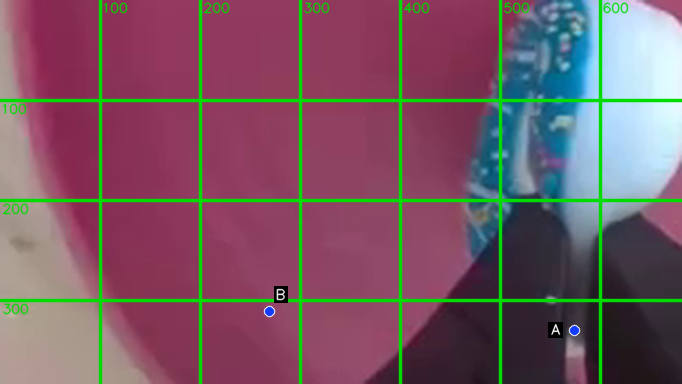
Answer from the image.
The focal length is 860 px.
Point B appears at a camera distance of 136 mm.
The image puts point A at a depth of 89 mm.
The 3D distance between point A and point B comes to 58 mm.
